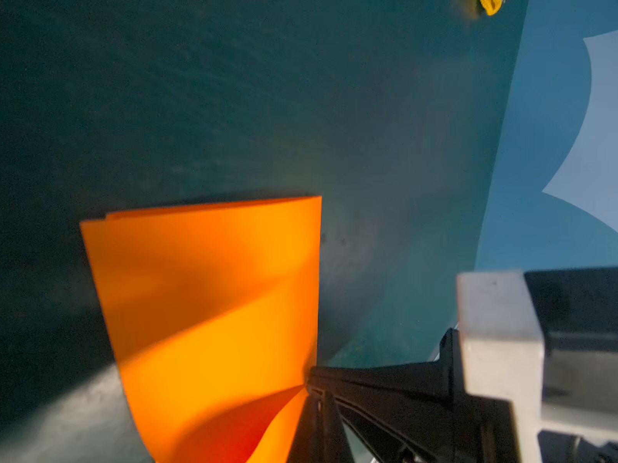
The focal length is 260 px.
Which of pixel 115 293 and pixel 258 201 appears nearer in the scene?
pixel 115 293

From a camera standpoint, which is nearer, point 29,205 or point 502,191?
point 29,205

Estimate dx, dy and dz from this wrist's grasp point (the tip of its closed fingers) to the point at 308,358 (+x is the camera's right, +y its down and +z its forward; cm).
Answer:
(-0.4, 1.9, 6.9)

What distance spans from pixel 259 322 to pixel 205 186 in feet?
0.211

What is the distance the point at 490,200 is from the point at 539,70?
0.199m

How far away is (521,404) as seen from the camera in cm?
7.0

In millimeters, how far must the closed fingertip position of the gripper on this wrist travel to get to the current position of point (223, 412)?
58

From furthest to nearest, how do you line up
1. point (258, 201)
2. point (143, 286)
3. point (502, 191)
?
point (502, 191) → point (258, 201) → point (143, 286)

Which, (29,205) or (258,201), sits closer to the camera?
(29,205)

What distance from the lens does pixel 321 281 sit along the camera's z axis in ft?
0.523

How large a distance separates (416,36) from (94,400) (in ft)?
0.815

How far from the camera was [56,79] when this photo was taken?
6.8 centimetres

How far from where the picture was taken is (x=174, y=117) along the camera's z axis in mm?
87

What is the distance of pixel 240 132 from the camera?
10.4 centimetres

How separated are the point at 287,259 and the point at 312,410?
0.066 meters

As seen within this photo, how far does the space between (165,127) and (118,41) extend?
21mm

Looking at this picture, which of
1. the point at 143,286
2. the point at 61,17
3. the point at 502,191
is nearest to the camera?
the point at 61,17

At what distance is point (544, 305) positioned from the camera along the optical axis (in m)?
0.077

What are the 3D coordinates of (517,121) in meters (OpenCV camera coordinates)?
(0.352, -0.172, 0.431)

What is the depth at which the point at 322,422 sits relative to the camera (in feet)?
0.238

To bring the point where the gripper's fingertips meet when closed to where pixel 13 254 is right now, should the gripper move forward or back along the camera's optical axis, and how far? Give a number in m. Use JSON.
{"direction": "back", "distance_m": 0.023}

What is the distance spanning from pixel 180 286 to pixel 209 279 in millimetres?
11

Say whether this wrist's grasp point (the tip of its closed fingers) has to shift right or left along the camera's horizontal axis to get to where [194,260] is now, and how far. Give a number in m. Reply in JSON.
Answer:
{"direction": "left", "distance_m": 0.045}

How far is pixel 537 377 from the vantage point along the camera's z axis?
0.219 feet

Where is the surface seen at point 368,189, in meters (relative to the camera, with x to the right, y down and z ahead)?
(0.041, -0.026, 0.176)

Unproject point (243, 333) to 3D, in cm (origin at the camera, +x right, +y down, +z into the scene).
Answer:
(-3.0, 4.5, 11.9)

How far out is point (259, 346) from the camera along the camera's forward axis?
12.7 cm
